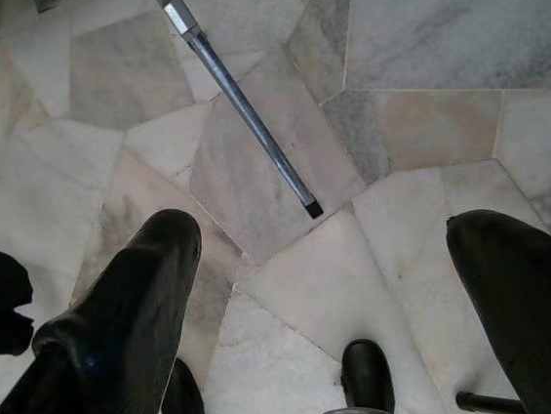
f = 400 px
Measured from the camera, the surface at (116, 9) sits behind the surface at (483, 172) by 21 cm.
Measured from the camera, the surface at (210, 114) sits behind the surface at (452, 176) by 11 cm.
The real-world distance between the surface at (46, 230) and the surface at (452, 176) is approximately 79 cm.
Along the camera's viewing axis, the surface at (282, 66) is 74 cm out.
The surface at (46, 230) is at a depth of 80 cm.
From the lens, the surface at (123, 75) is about 82 cm away.
